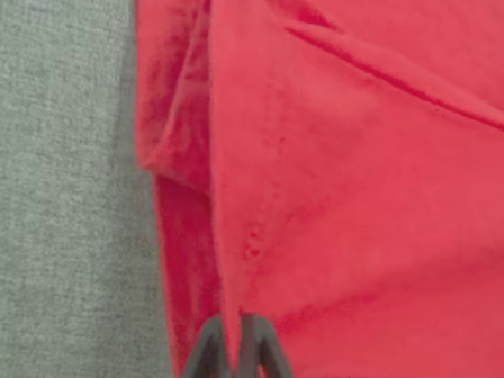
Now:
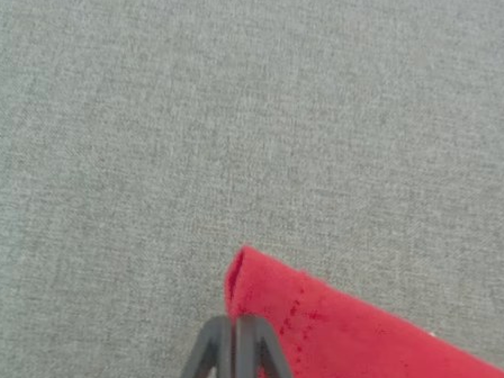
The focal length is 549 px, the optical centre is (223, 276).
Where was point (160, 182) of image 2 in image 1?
out of view
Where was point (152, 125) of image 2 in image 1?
out of view
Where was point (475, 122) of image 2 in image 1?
out of view
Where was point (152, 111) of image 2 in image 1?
out of view
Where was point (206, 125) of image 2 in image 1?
out of view
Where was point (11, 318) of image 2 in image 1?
out of view
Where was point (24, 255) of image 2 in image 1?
out of view
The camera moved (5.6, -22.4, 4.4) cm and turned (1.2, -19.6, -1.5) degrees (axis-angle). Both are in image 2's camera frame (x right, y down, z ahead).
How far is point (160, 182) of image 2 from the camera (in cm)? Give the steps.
In image 1: out of view, so can't triangulate
Depth by eye ≈ 16.3 cm
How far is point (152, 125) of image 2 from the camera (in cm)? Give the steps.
In image 1: out of view, so can't triangulate
Depth by eye ≈ 17.1 cm
